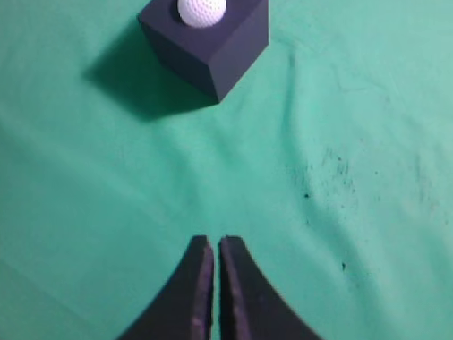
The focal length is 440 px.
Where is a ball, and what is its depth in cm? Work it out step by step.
Position in the image: (201, 4)
Edges: (177, 4), (226, 4)
Apparent span = 226 - 177 = 49 px
Physical span ≈ 4.0 cm
Depth = focal length * physical span / apparent span = 440 * 4.0 / 49 = 35.9 cm
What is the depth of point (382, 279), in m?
0.356
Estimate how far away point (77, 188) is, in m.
0.417
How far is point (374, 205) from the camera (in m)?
0.378
